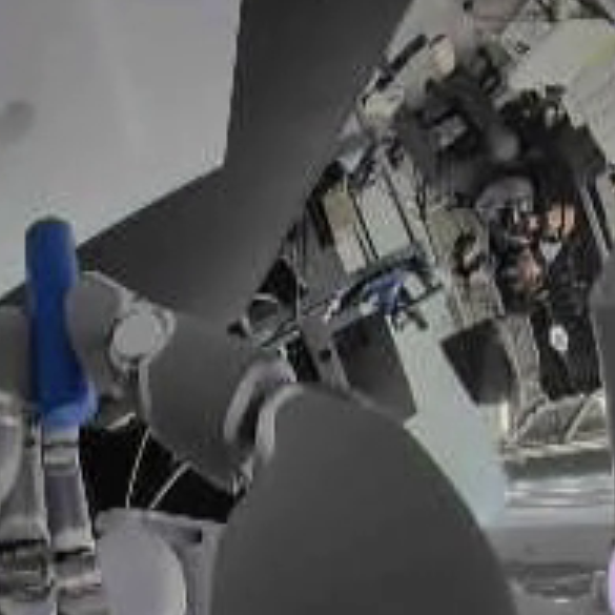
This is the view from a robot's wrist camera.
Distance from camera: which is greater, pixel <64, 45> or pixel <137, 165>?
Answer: pixel <137, 165>
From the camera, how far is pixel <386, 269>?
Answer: approximately 137.8 centimetres
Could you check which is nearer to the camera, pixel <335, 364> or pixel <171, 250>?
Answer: pixel <171, 250>
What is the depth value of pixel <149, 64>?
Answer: approximately 13.5 centimetres
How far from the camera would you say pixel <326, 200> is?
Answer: approximately 139.7 centimetres
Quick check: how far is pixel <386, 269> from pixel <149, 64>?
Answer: approximately 127.8 centimetres
